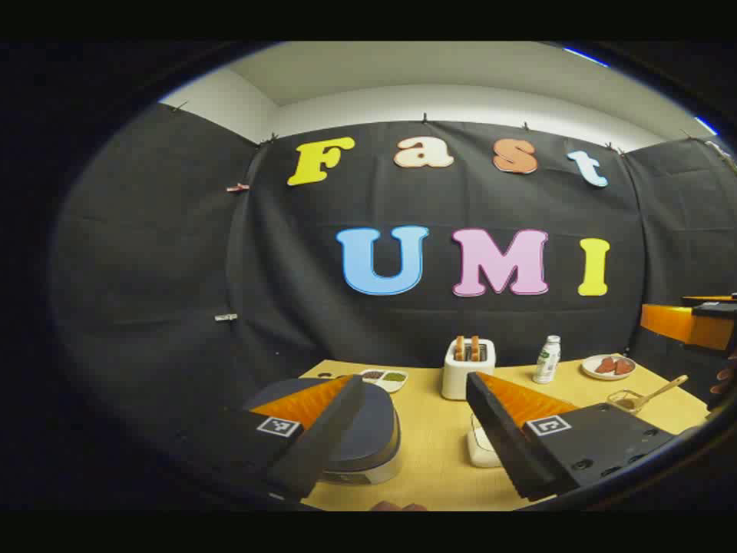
**Measure the table at (430, 453) to the plate at (608, 367), straight line. [cm] Tell me briefly.**
They're about 61.1 centimeters apart.

**Pixel (461, 196) is how far from the camera (cm)? Tell me briefly.**
It's roughly 82.3 centimeters from the lens.

**Which is nearest the camera out of the table at (430, 453) and pixel (449, 230)? Tell me briefly.**
It looks like the table at (430, 453) is nearer.

**For the log: distance between pixel (449, 230) and pixel (462, 262) (cm)? Tell me briefly.**
I get 14.0 centimeters.

**Of the plate at (608, 367) and pixel (473, 182), which sits deeper in the scene? Tell me briefly.**
Pixel (473, 182).

**Please verify whether the lens is less than 200 centimeters from pixel (245, 327). (Y/N)**
Y

**I want to know how far pixel (583, 227) is from the camera. [cm] Tell me briefly.**
Close to 62.3 centimeters.

